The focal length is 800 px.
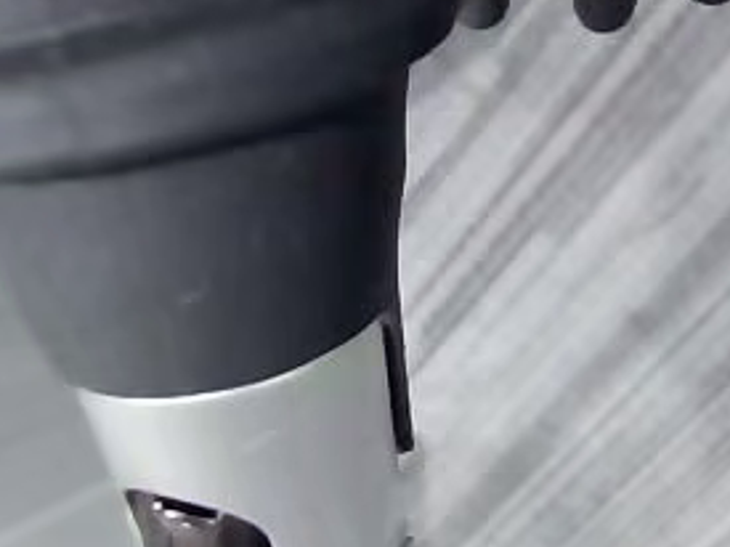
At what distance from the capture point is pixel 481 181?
2.133 ft

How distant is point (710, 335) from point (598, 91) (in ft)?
0.680

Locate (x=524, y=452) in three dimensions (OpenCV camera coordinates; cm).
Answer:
(13.6, 15.1, 68.1)

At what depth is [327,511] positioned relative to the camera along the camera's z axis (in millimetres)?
68

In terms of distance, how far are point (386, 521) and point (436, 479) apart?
0.673 metres

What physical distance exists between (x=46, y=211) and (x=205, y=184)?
1.1 cm

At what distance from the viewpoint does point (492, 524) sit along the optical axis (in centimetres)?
70.9

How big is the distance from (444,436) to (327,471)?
26.08 inches

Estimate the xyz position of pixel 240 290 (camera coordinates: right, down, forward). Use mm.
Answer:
(-8, 1, 56)

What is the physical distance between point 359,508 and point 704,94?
56.7 centimetres

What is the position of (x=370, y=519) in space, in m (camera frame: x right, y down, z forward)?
(0.001, 0.021, 0.072)

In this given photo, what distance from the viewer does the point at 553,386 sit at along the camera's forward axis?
0.657 m

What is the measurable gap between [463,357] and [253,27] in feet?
2.150

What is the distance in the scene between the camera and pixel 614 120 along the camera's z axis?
59.0 cm

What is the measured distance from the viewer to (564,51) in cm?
59.7

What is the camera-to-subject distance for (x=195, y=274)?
55 mm

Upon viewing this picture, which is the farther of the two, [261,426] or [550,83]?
[550,83]

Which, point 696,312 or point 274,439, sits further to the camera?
point 696,312

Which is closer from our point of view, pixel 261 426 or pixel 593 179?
pixel 261 426

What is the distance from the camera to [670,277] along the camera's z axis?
23.42 inches

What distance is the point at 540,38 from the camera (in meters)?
0.603
